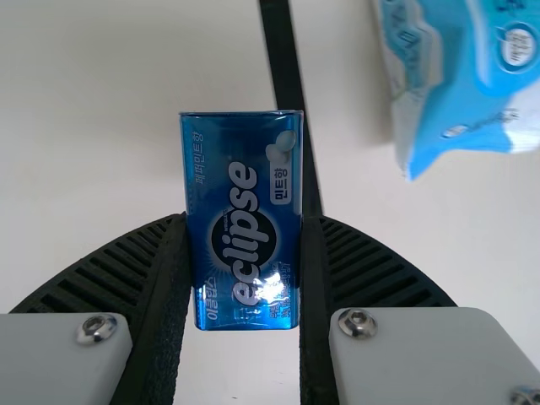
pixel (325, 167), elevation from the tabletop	0 mm.
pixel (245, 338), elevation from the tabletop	0 mm.
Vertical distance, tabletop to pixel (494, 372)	164 mm.
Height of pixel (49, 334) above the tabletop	154 mm.
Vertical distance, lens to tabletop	210 mm.
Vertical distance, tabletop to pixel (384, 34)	24 mm.
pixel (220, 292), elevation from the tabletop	105 mm.
